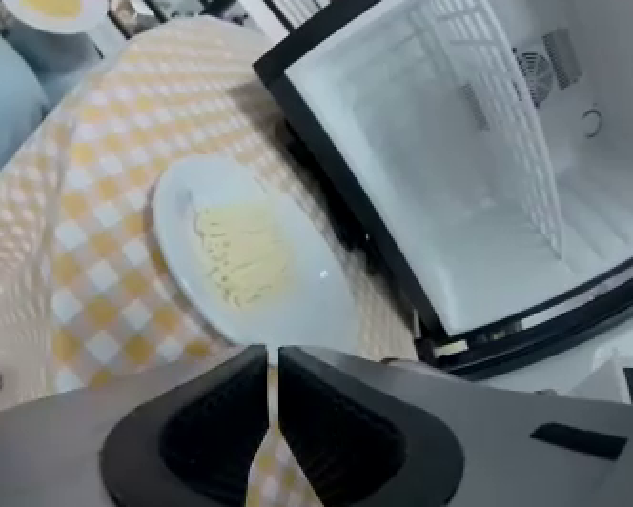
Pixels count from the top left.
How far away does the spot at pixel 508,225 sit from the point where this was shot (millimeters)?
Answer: 425 mm
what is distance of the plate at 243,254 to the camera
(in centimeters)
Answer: 16.9 cm
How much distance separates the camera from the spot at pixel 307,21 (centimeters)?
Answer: 17.5 cm
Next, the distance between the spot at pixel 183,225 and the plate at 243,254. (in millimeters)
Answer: 42 mm
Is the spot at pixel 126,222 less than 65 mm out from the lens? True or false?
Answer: False
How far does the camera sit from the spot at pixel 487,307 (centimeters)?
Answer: 36.9 cm
